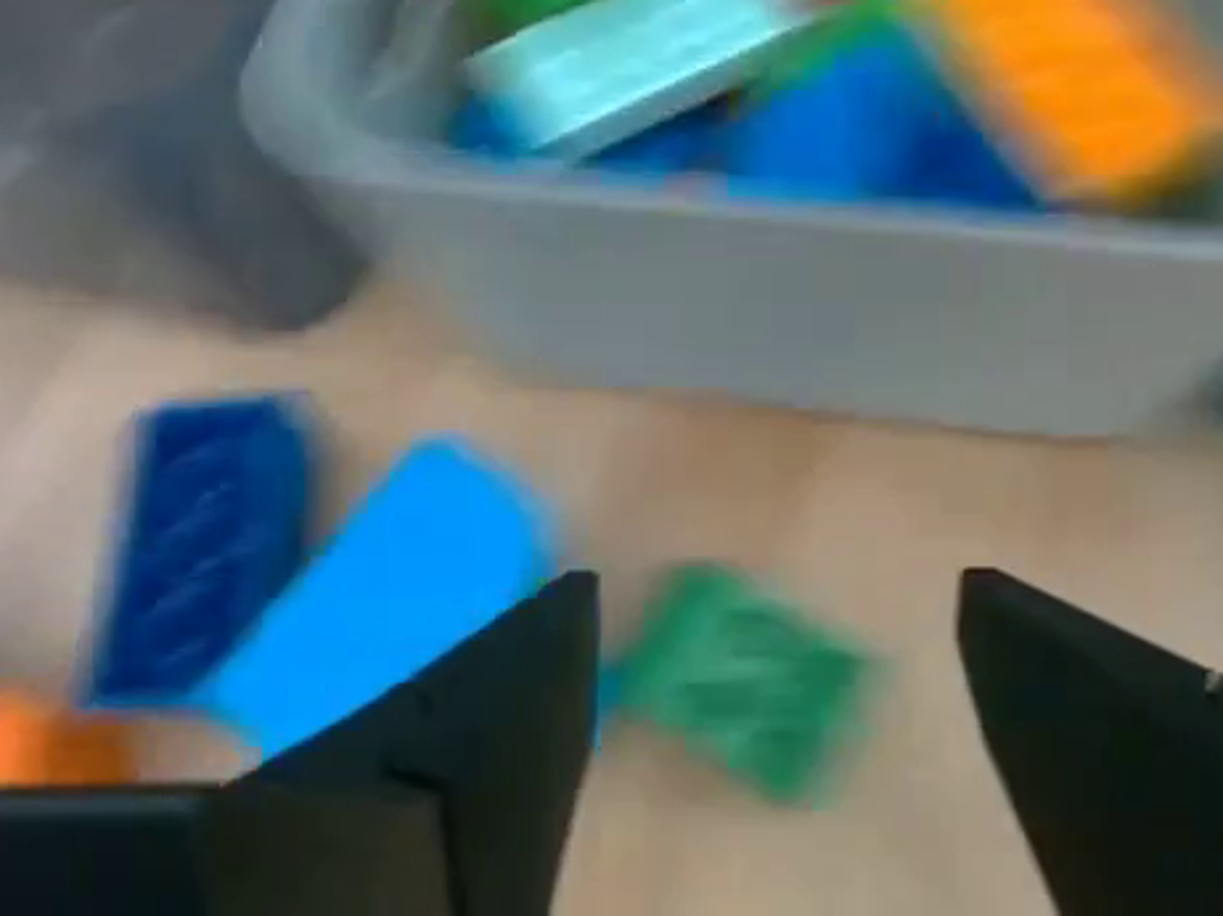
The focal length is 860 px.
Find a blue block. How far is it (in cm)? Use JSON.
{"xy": [218, 514], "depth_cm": 18.0}
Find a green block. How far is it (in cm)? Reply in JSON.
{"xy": [747, 679], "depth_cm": 16.5}
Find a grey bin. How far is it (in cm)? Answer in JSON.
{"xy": [959, 319], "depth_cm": 15.2}
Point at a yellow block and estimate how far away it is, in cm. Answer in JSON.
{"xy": [1099, 93], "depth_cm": 17.5}
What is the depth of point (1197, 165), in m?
0.182
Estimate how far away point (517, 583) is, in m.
0.161
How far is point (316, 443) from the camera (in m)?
0.204
